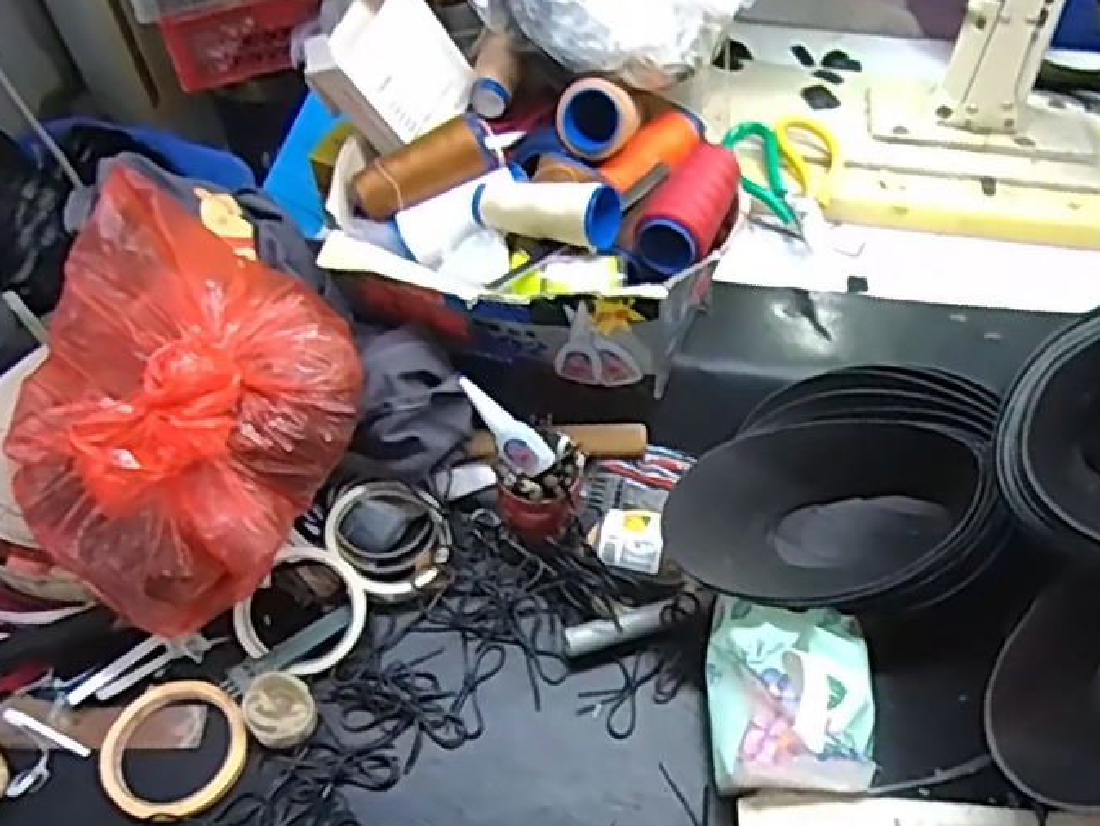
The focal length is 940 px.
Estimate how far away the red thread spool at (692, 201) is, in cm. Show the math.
Endpoints: (732, 150), (650, 269)
Real size ≈ 10.4 cm
Size in the image = √((732 − 650)² + (269 − 150)²) = 145 px
Depth = focal length × real size ÷ size in the image = 940 × 10.4 ÷ 145 = 67.4 cm
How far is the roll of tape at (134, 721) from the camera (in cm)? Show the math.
Endpoints: (98, 750), (249, 750)
Real size ≈ 10.4 cm
Size in the image = 249 − 98 = 151 px
Depth = focal length × real size ÷ size in the image = 940 × 10.4 ÷ 151 = 64.7 cm
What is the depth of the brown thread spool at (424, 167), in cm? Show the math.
Endpoints: (352, 204), (487, 136)
Real size ≈ 11.2 cm
Size in the image = √((487 − 352)² + (204 − 136)²) = 151 px
Depth = focal length × real size ÷ size in the image = 940 × 11.2 ÷ 151 = 69.7 cm
